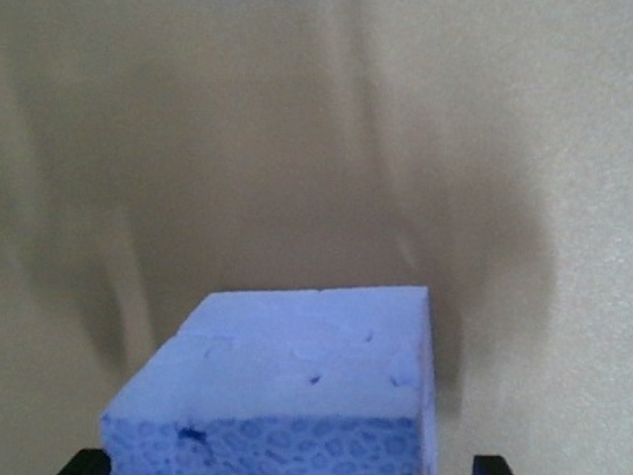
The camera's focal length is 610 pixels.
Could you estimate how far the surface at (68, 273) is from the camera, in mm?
174 mm

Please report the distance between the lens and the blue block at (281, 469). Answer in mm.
107 mm

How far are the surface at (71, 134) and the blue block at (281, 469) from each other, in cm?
10.3 cm

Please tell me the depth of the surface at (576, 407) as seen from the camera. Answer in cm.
15.6 cm

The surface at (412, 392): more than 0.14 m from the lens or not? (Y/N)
N

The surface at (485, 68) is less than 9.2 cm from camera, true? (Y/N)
N

